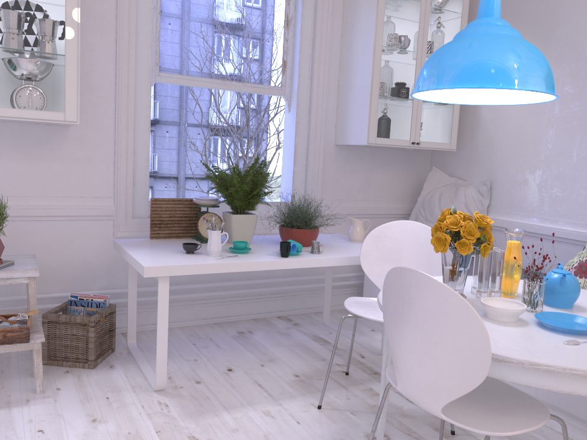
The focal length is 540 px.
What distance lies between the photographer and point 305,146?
12.6ft

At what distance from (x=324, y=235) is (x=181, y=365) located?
1.28m

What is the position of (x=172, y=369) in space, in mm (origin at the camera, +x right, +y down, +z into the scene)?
(-628, 777, 2785)

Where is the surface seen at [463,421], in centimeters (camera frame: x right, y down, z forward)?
(47, 56, 148)

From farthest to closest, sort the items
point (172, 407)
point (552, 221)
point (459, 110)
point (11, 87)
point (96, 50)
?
point (459, 110), point (552, 221), point (96, 50), point (11, 87), point (172, 407)

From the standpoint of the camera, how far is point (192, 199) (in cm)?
313

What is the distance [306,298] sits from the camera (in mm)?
3964

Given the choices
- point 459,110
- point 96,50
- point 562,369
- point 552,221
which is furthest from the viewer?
point 459,110

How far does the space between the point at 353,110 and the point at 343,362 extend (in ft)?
5.64

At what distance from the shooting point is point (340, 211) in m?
4.00

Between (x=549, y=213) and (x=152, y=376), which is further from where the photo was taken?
(x=549, y=213)

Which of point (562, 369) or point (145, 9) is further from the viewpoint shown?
point (145, 9)

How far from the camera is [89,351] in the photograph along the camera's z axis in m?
2.72

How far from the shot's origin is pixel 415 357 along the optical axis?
1.50m

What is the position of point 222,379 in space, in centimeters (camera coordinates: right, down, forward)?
(-36, 80, 269)

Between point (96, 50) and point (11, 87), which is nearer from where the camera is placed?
point (11, 87)

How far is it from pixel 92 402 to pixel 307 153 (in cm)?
220

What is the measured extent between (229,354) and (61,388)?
0.90 metres

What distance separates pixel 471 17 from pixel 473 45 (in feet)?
7.55

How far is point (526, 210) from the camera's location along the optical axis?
141 inches

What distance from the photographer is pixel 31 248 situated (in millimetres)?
3045

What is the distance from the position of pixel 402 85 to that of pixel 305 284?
5.15 feet

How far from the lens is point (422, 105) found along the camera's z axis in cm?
376
